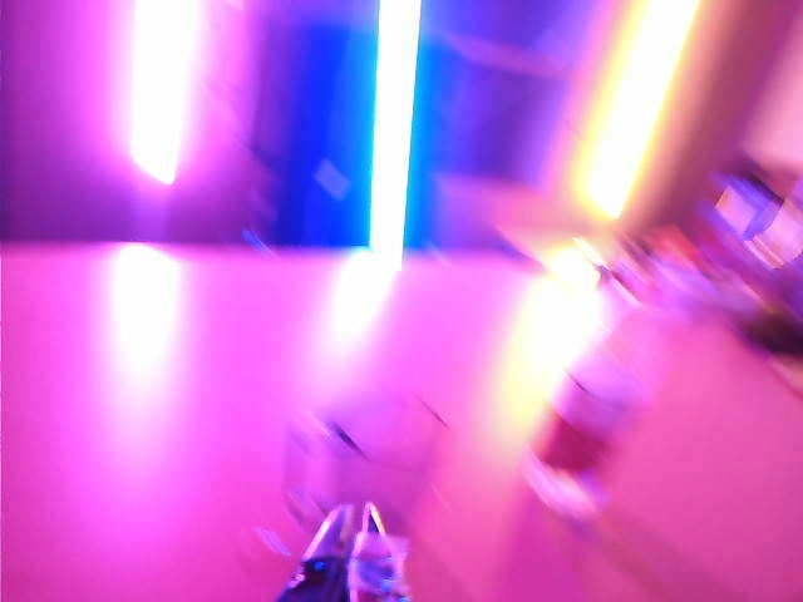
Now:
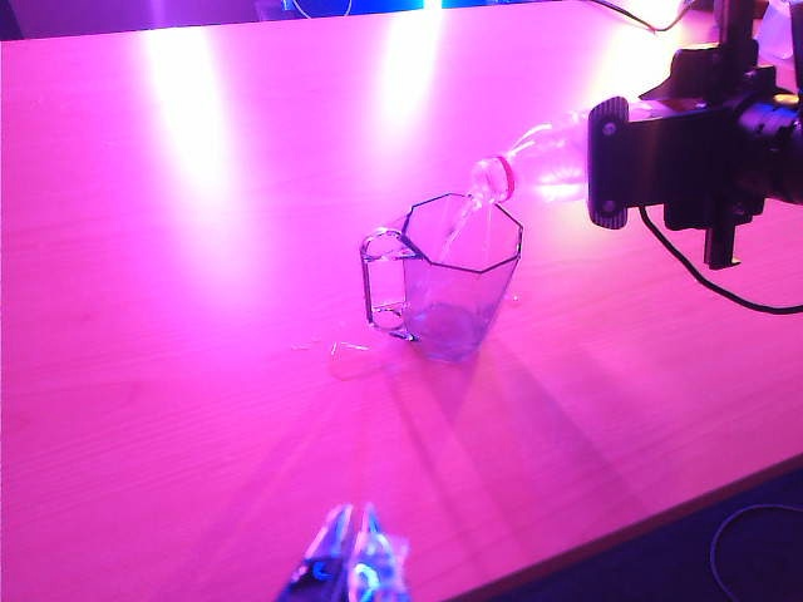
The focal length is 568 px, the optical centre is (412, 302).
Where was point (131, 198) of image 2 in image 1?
[69, 388]
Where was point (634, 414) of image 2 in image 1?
out of view
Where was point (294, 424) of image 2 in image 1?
out of view
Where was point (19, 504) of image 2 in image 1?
out of view
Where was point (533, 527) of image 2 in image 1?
out of view
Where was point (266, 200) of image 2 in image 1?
[204, 397]
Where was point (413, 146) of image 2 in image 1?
[351, 359]
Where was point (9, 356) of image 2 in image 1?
out of view
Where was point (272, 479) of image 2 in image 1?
out of view
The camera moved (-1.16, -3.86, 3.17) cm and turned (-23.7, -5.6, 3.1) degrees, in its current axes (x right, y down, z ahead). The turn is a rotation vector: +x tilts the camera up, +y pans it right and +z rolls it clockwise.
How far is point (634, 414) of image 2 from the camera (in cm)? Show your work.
In image 1: out of view, so can't triangulate
Estimated depth ≈ 41.0 cm
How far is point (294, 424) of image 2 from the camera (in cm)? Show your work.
In image 1: out of view, so can't triangulate
Estimated depth ≈ 38.5 cm
